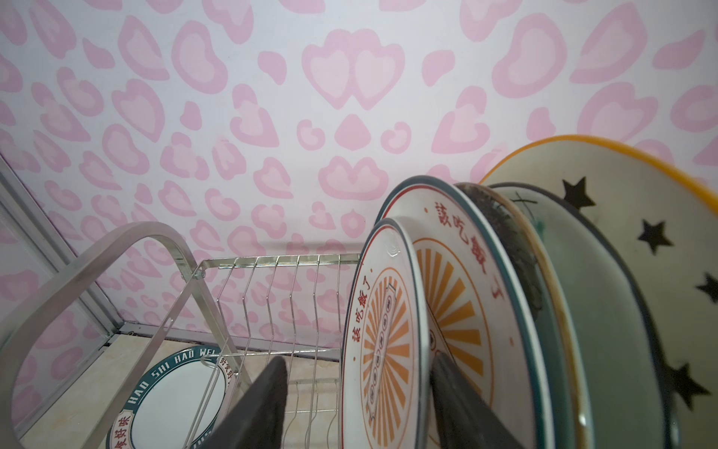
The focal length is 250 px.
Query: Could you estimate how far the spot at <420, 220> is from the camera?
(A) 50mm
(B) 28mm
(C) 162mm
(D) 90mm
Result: (C) 162mm
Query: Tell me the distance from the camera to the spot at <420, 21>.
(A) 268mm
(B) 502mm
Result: (A) 268mm
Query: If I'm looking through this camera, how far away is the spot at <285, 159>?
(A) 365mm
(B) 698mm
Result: (A) 365mm
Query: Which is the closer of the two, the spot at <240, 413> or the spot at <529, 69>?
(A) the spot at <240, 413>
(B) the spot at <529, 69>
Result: (A) the spot at <240, 413>
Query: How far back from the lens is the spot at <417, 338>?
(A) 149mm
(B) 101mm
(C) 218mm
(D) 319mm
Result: (B) 101mm
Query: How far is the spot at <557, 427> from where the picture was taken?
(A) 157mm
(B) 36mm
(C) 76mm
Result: (C) 76mm
